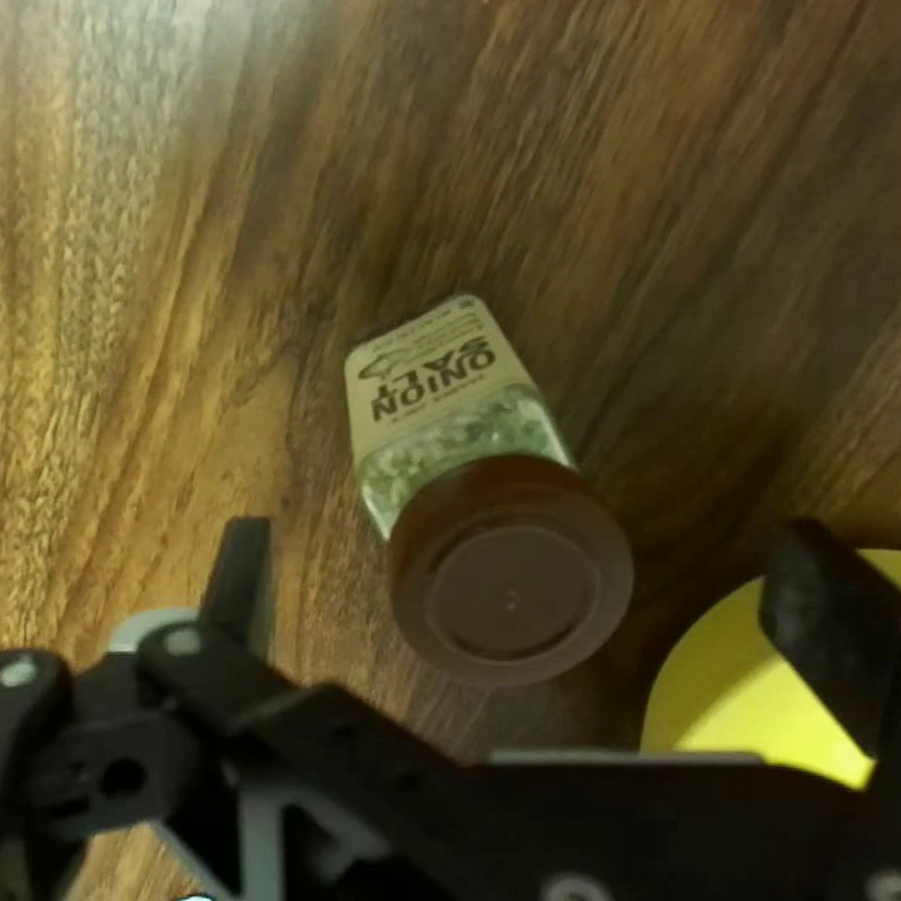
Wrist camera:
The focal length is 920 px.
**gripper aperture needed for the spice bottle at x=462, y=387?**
About 38 mm

